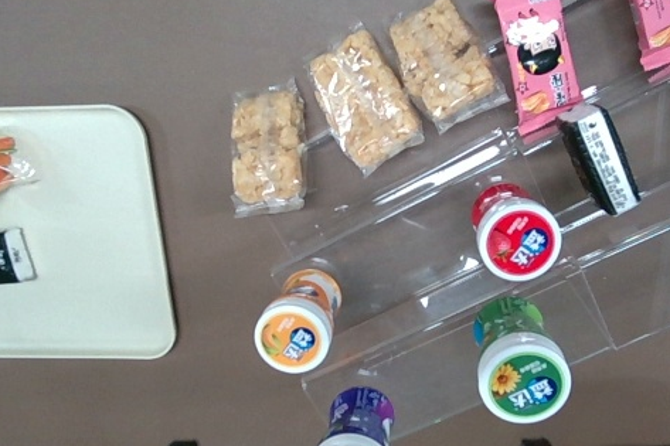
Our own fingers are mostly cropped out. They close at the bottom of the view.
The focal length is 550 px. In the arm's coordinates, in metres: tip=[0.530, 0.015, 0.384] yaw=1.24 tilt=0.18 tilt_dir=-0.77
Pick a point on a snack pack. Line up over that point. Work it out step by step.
Snack pack: at (527, 0)
Going straight down, the gripper lands at: (421, 196)
Gap right in the image ≈ 0.086 m
Gap up in the image ≈ 0.163 m
Image right, in the arm's axes = (cos(yaw), sin(yaw)) = (cos(1.24), sin(1.24)) = (0.325, 0.946)
Image up, in the arm's axes = (-sin(yaw), cos(yaw)) = (-0.946, 0.325)
Move = gap right · image right + gap up · image up = 0.086 · (0.325, 0.946) + 0.163 · (-0.946, 0.325) = (-0.126, 0.134) m
Target = tip + move = (0.530, 0.015) + (-0.126, 0.134) = (0.404, 0.149) m
Length of the move = √((-0.126)² + 0.134²) = 0.184 m
Lined up before the move (within 0.02 m)? 0.184 ≥ 0.02, so no
